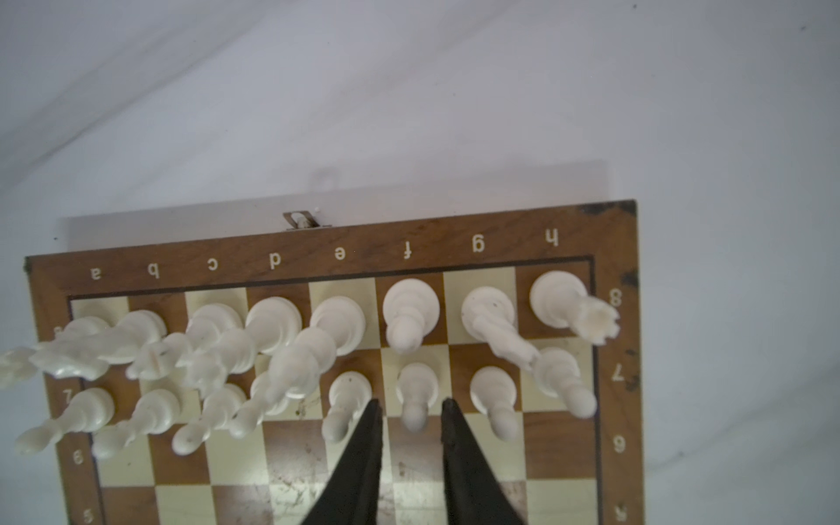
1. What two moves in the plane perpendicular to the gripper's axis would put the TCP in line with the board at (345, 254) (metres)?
Aligning the claw with the board at (345, 254) in the gripper's own frame takes 0.022 metres left and 0.037 metres up.
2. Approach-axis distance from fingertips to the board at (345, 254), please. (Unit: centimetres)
Around 3.5 centimetres to go.
